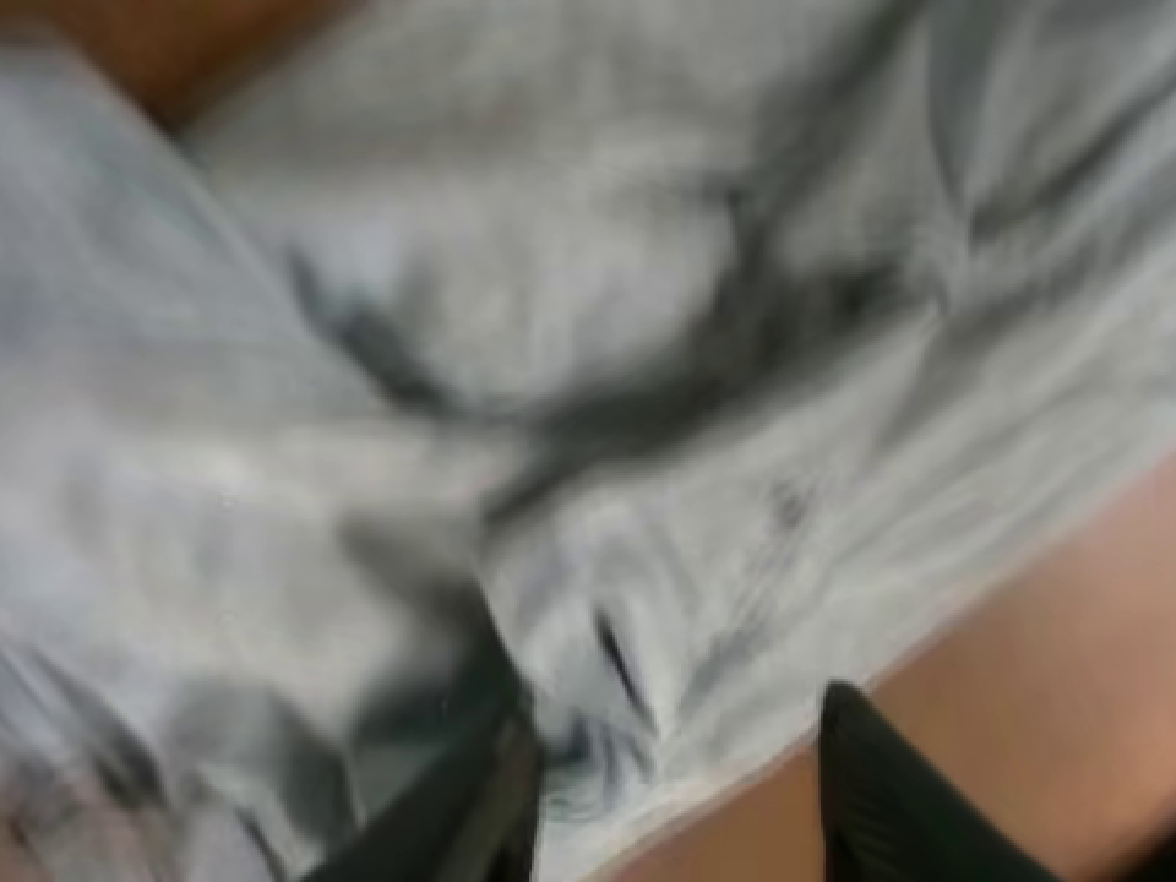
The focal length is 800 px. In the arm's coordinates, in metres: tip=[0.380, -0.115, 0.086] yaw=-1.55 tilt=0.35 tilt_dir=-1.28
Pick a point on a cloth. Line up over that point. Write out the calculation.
Cloth: pixel (694, 309)
Where the gripper would land: (540, 448)
Error right in the image ≈ 0.036 m
Error up in the image ≈ 0.029 m
Image right, in the arm's axes = (cos(yaw), sin(yaw)) = (cos(-1.55), sin(-1.55)) = (0.021, -1.000)
Image up, in the arm's axes = (-sin(yaw), cos(yaw)) = (1.000, 0.021)
Move = error right × image right + error up × image up = 0.036 × (0.021, -1.000) + 0.029 × (1.000, 0.021) = (0.030, -0.035) m
Target = tip + move = (0.380, -0.115) + (0.030, -0.035) = (0.410, -0.150) m
Distance to move = √(0.030² + (-0.035)²) = 0.046 m
Lined up already (within 0.02 m)? 0.046 ≥ 0.02, so no
